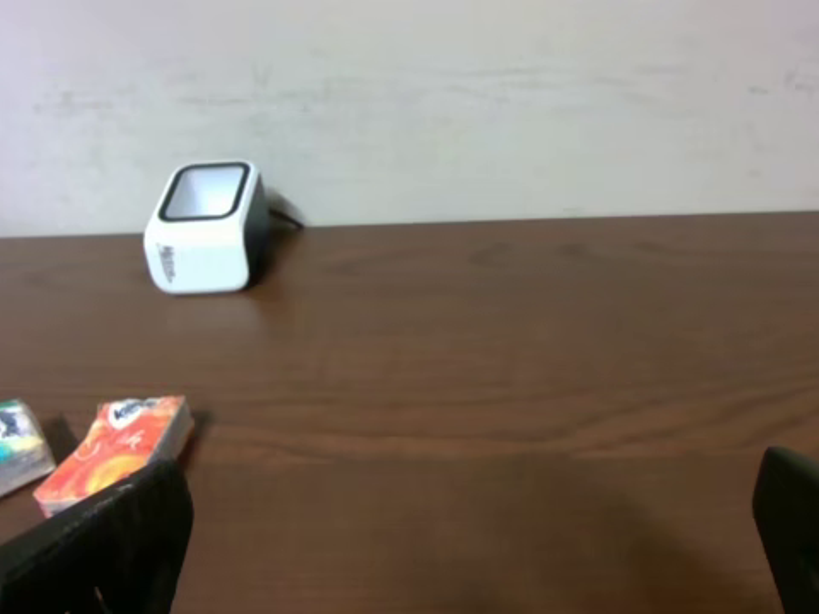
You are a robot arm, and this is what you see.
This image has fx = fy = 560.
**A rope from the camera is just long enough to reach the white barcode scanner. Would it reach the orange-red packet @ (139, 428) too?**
Yes.

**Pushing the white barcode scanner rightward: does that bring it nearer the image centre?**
Yes.

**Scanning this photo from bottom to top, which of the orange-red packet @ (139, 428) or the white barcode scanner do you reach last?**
The white barcode scanner.

